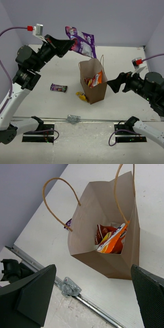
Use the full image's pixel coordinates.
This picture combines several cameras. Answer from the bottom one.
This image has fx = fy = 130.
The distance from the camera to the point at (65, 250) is 0.637 meters.
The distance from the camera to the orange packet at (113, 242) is 0.292 meters.
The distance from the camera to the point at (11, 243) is 0.864 meters.
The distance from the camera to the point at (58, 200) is 0.793 meters.
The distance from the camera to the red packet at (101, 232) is 0.395 meters.
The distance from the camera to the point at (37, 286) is 0.103 meters.
